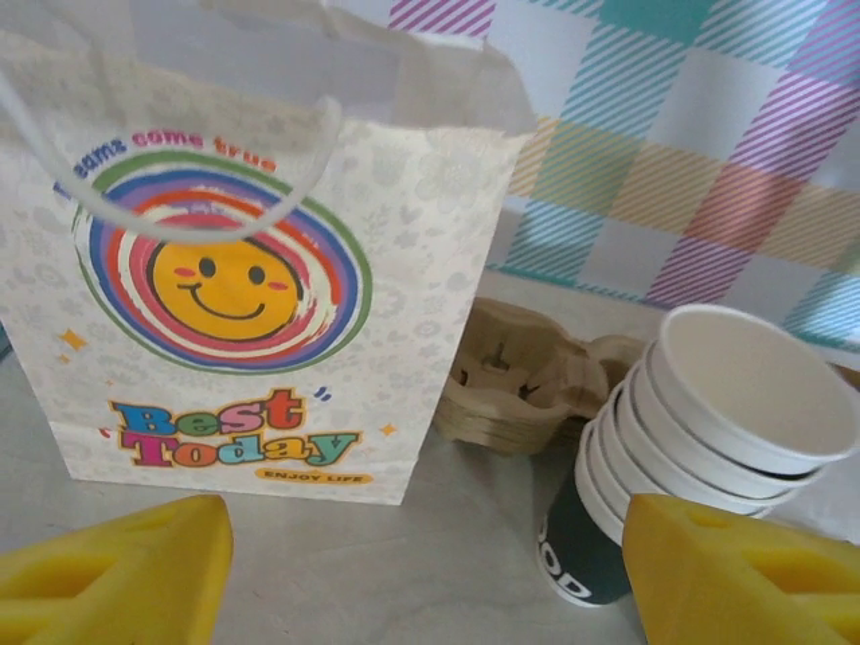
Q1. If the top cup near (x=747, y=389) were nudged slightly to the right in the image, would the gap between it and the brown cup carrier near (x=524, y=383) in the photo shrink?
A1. no

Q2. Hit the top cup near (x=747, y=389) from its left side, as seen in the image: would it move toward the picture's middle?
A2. no

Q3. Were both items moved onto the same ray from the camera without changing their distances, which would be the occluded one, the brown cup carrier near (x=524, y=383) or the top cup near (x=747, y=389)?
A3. the brown cup carrier

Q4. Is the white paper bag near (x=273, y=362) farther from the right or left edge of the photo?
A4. right

